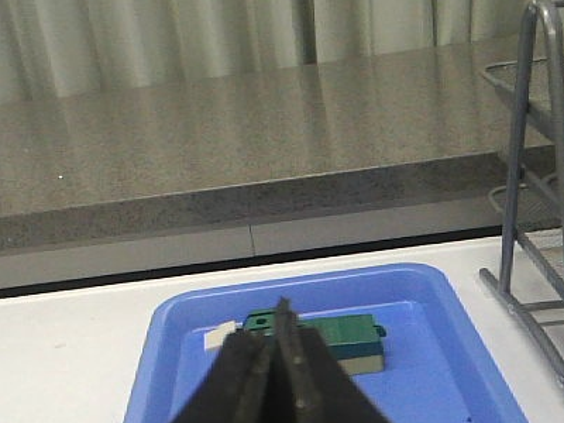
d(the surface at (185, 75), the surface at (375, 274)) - 0.752 meters
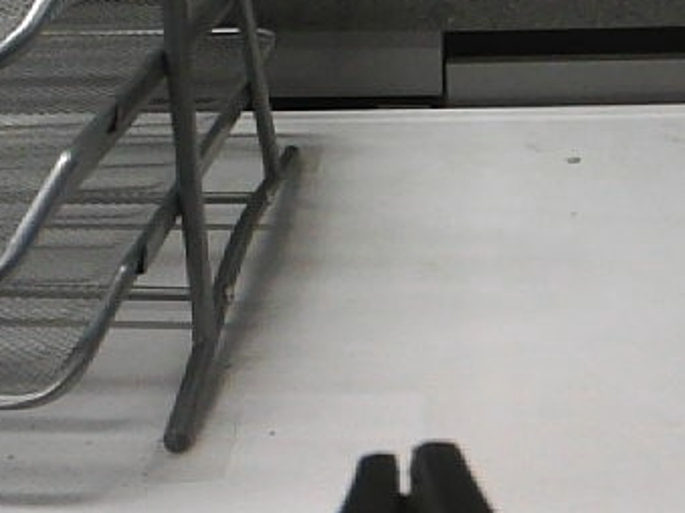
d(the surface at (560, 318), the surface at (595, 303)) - 0.022 meters
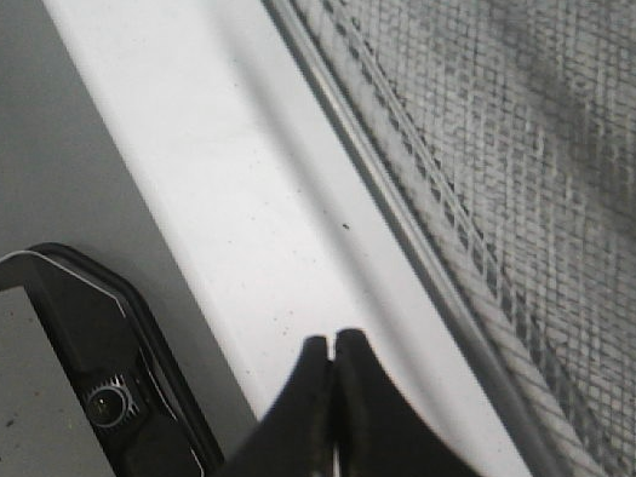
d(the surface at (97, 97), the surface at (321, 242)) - 0.105 meters
